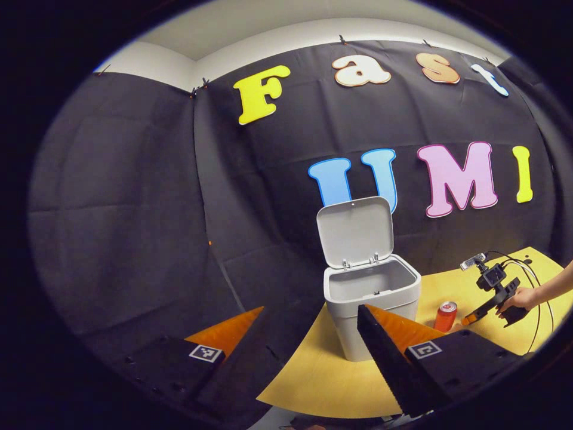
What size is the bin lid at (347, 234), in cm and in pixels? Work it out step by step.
True span ≈ 20.3 cm
Endpoints: (320, 239), (392, 226)
Apparent span = √((392 − 320)² + (239 − 226)²) = 73 px
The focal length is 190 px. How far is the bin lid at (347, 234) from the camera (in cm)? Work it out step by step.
Depth = focal length × true span / apparent span = 190 × 20.3 / 73 = 52.8 cm
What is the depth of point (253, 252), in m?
0.84
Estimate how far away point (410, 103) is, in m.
0.52
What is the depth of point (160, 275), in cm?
48.1
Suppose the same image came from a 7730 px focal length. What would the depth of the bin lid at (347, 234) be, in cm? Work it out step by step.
Depth = focal length × true span / apparent span = 7730 × 20.3 / 73 = 2149.6 cm
